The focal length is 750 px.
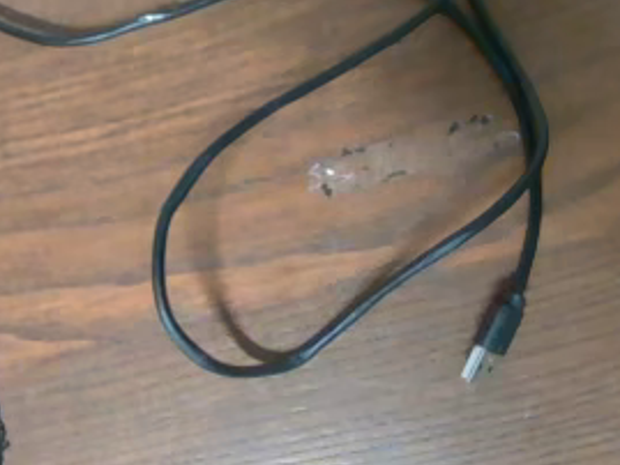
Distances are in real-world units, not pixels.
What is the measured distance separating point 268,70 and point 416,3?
66 mm

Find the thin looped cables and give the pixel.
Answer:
(526, 178)

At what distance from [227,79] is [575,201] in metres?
0.145

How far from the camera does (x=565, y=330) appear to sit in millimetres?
266

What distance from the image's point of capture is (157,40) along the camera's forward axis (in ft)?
1.029

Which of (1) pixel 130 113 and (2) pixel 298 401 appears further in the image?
(1) pixel 130 113

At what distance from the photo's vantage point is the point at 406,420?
274mm

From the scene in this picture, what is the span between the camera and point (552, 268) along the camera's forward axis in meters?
0.270

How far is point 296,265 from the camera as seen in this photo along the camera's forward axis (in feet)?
0.949

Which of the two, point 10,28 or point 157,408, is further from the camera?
point 10,28

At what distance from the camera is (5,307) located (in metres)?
0.311

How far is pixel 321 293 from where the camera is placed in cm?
28.6

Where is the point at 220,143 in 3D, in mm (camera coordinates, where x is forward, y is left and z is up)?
(298, 35, 36)

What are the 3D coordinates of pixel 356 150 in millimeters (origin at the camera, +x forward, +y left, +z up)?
(290, -18, 32)

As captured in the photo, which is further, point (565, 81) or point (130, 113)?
point (130, 113)

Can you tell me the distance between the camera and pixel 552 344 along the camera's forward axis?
26.7cm

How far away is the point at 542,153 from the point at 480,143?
23 millimetres

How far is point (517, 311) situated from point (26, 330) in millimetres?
191
